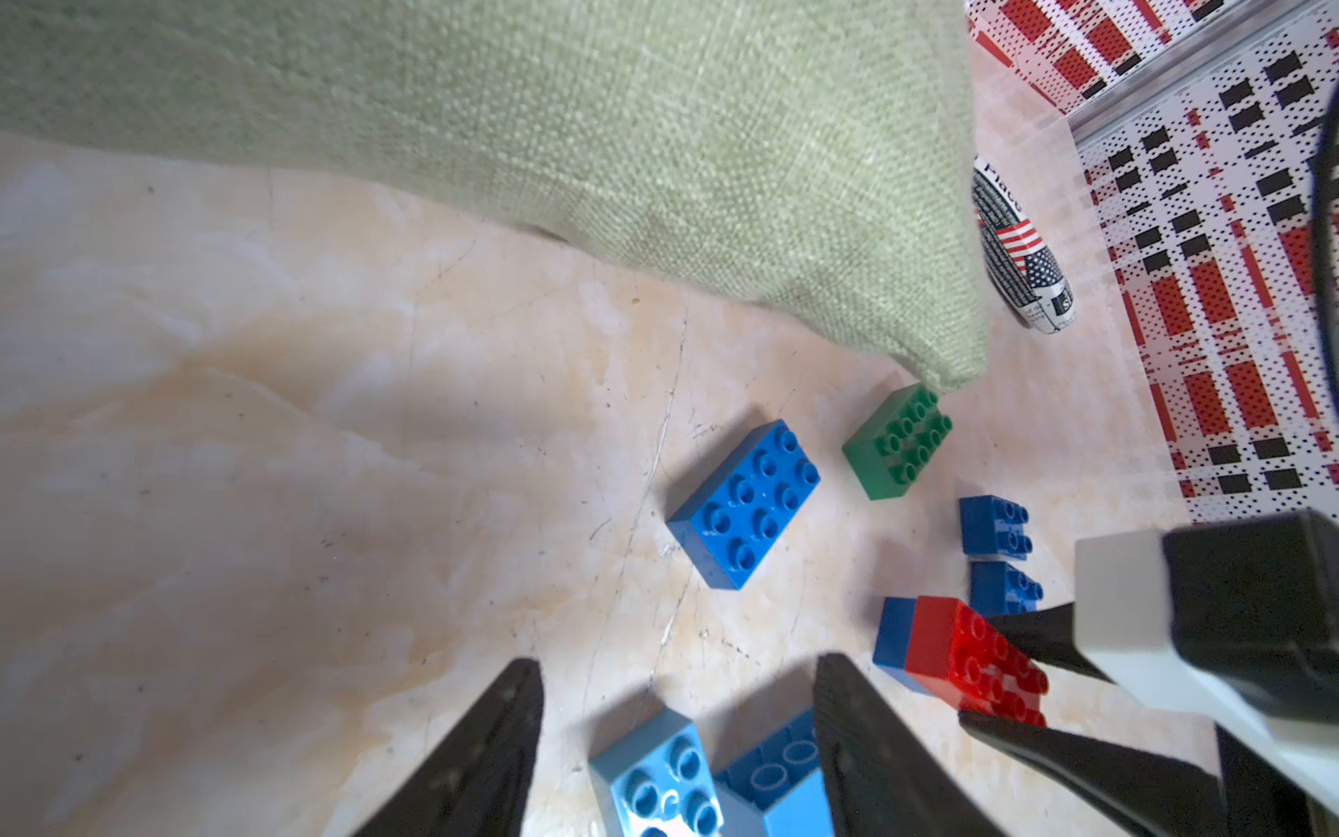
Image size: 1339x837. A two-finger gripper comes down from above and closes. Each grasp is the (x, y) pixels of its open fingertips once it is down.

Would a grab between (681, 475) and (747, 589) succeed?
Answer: Yes

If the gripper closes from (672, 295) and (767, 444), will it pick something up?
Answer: No

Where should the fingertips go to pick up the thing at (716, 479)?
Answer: [[704, 445], [778, 554]]

